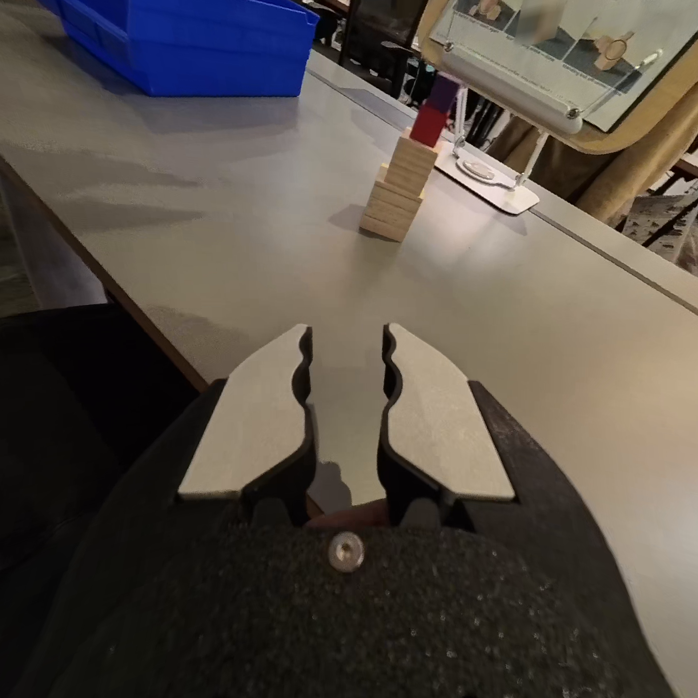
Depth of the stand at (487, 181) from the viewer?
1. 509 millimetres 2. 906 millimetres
1
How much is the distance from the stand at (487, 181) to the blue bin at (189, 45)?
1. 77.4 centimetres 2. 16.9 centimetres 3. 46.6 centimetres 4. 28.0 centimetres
3
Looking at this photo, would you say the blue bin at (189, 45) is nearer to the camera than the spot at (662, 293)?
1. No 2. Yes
2
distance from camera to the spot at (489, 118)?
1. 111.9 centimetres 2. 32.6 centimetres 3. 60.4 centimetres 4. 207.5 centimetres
4
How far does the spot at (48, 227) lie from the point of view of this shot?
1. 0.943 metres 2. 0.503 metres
2
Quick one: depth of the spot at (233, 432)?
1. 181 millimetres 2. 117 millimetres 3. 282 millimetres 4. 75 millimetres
4
